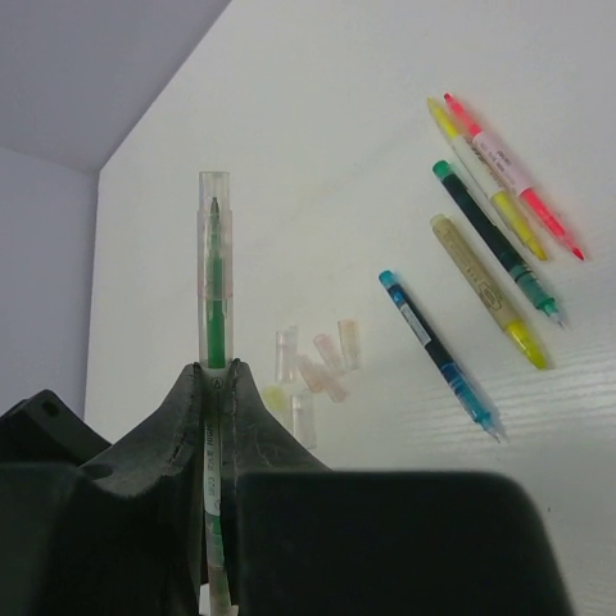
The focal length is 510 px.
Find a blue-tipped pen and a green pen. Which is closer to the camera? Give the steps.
Blue-tipped pen: at (438, 349), depth ≈ 28.0 cm
Green pen: at (213, 321), depth ≈ 13.8 cm
Comparison: 13.8 < 28.0
Answer: green pen
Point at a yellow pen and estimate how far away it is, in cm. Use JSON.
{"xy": [519, 223], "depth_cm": 25.4}
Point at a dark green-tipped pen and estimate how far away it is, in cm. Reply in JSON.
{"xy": [492, 238], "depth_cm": 26.4}
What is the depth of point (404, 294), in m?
0.31
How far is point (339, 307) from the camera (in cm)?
35.8
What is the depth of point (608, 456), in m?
0.21
